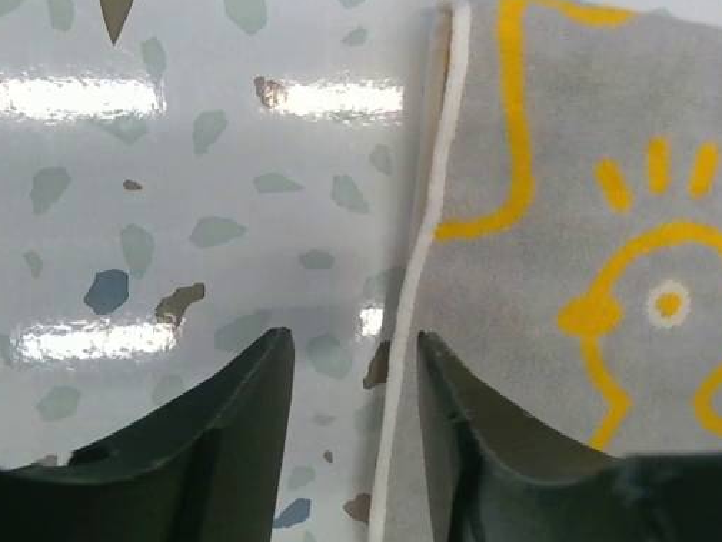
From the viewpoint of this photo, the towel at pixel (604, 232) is 8.1in away.
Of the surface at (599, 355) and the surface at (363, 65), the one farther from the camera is the surface at (599, 355).
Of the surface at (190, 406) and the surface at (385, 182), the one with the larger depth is the surface at (385, 182).
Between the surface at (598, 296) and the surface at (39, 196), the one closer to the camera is the surface at (39, 196).
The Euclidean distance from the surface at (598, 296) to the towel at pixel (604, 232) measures 1.0in.
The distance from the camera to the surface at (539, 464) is 2.6in.
